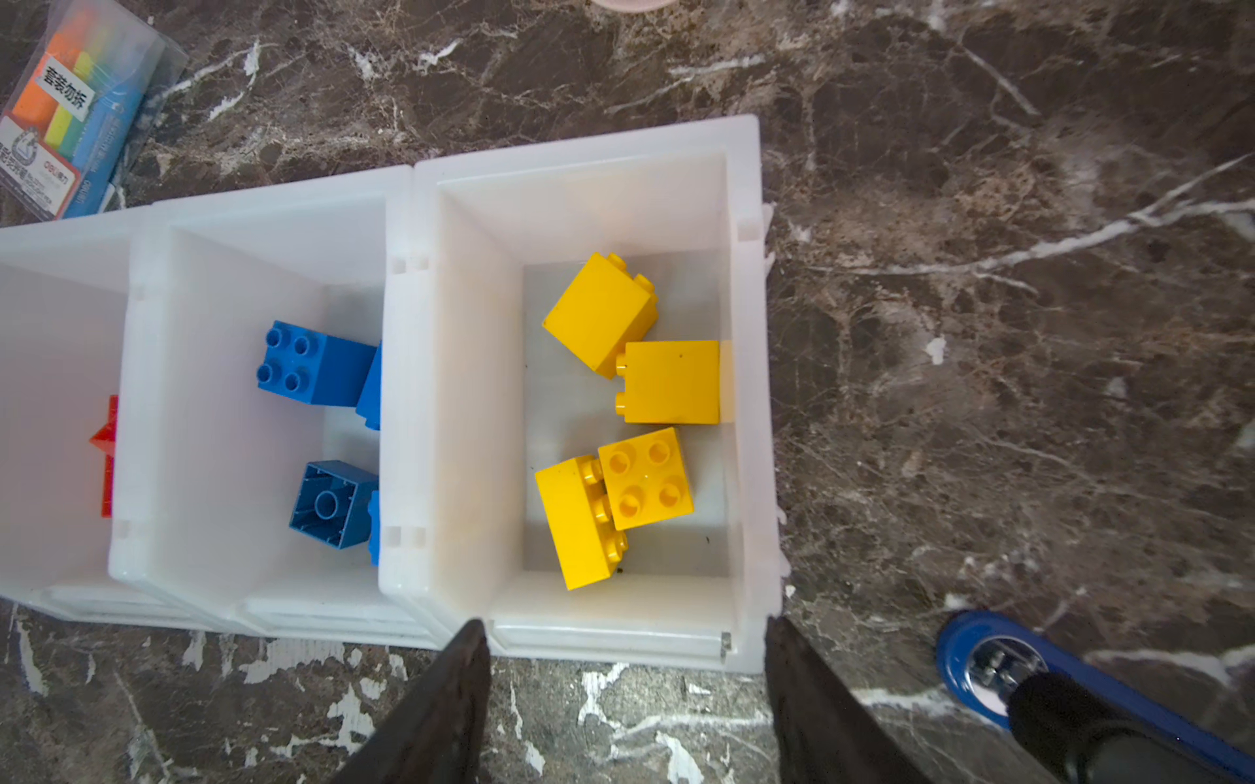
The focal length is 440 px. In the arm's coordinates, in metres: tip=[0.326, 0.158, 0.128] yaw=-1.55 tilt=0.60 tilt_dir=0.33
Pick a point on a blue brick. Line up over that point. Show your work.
Blue brick: at (316, 368)
Going straight down, the gripper lands at: (671, 532)
Offset right in the picture ~ -0.160 m
Offset up in the picture ~ 0.073 m
Picture right, in the arm's axes = (cos(yaw), sin(yaw)) = (cos(-1.55), sin(-1.55)) = (0.021, -1.000)
Picture up, in the arm's axes = (-sin(yaw), cos(yaw)) = (1.000, 0.021)
Move = offset right * picture right + offset up * picture up = -0.160 * (0.021, -1.000) + 0.073 * (1.000, 0.021) = (0.070, 0.162) m
Target = tip + move = (0.326, 0.158) + (0.070, 0.162) = (0.396, 0.320) m
Distance to move = sqrt(0.070**2 + 0.162**2) = 0.176 m
Lined up already (within 0.02 m)? 0.176 >= 0.02, so no
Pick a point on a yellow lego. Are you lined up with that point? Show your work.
Yellow lego: at (603, 314)
Going straight down, the gripper lands at: (671, 532)
Offset right in the picture ~ -0.024 m
Offset up in the picture ~ 0.091 m
Picture right, in the arm's axes = (cos(yaw), sin(yaw)) = (cos(-1.55), sin(-1.55)) = (0.021, -1.000)
Picture up, in the arm's axes = (-sin(yaw), cos(yaw)) = (1.000, 0.021)
Move = offset right * picture right + offset up * picture up = -0.024 * (0.021, -1.000) + 0.091 * (1.000, 0.021) = (0.090, 0.026) m
Target = tip + move = (0.326, 0.158) + (0.090, 0.026) = (0.416, 0.184) m
Distance to move = sqrt(0.090**2 + 0.026**2) = 0.094 m
Lined up (within 0.02 m)? 0.094 >= 0.02, so no
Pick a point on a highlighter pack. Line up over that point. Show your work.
Highlighter pack: at (106, 66)
Going straight down, the gripper lands at: (671, 532)
Offset right in the picture ~ -0.350 m
Offset up in the picture ~ 0.264 m
Picture right, in the arm's axes = (cos(yaw), sin(yaw)) = (cos(-1.55), sin(-1.55)) = (0.021, -1.000)
Picture up, in the arm's axes = (-sin(yaw), cos(yaw)) = (1.000, 0.021)
Move = offset right * picture right + offset up * picture up = -0.350 * (0.021, -1.000) + 0.264 * (1.000, 0.021) = (0.257, 0.356) m
Target = tip + move = (0.326, 0.158) + (0.257, 0.356) = (0.583, 0.514) m
Distance to move = sqrt(0.257**2 + 0.356**2) = 0.439 m
Lined up already (within 0.02 m)? 0.439 >= 0.02, so no
